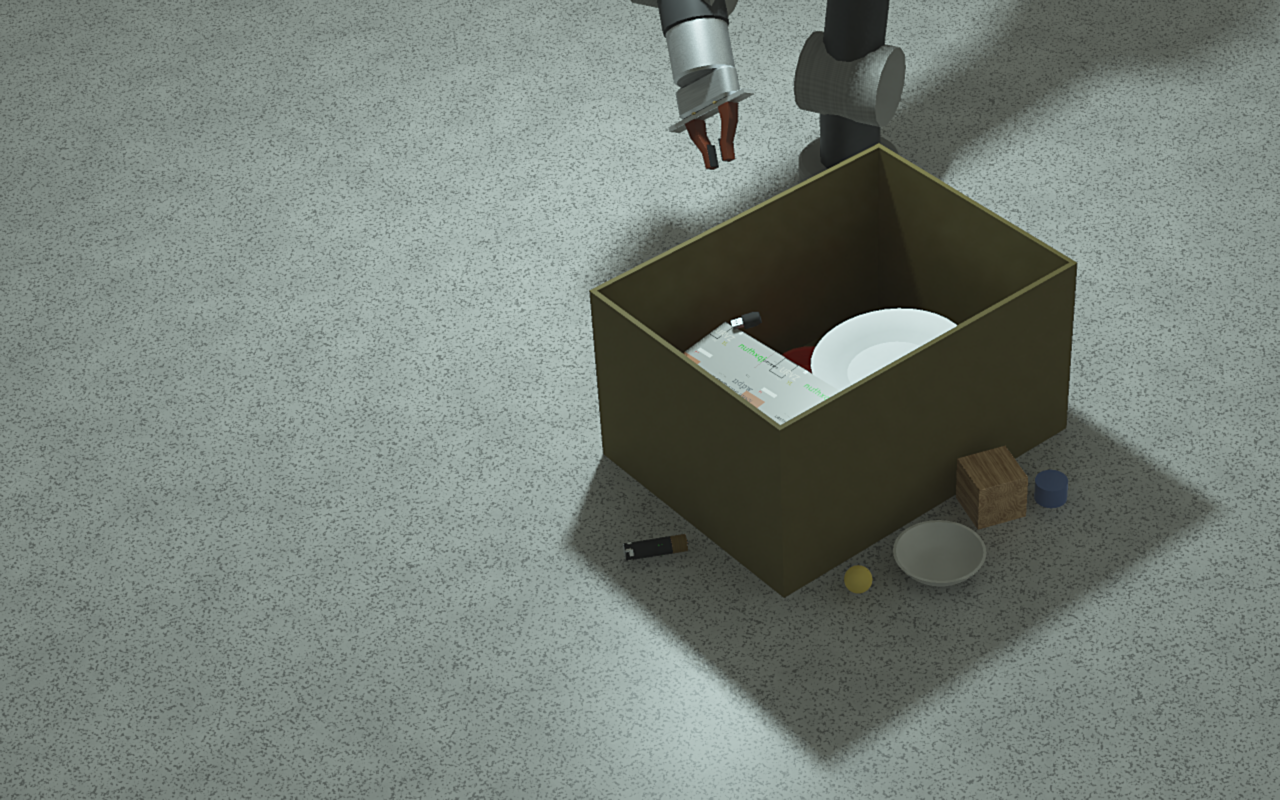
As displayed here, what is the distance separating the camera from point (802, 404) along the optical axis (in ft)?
8.449

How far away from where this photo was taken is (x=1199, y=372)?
2793 millimetres

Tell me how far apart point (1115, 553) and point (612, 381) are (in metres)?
0.545

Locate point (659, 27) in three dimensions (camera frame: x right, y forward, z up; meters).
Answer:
(0.026, 3.424, 0.502)

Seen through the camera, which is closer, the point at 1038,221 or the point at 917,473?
the point at 917,473

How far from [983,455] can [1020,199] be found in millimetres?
547

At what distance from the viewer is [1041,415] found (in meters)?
2.688

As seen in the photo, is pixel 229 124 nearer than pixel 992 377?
No

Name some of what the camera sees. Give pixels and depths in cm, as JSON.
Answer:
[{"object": "cylinder", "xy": [1051, 488], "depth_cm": 262.2}, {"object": "battery", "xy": [655, 547], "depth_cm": 259.7}]

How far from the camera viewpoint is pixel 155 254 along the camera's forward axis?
3.076m

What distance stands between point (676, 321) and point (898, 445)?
0.299 metres

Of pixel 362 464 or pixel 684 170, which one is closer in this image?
pixel 362 464

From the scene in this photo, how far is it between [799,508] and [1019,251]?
390 mm

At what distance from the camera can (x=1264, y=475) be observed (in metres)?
2.655

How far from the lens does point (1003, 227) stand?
2658 mm

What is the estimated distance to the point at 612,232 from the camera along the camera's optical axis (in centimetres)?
306.0

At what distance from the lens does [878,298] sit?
290.6 cm

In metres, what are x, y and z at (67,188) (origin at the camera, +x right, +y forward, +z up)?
(-0.721, 3.198, 0.266)
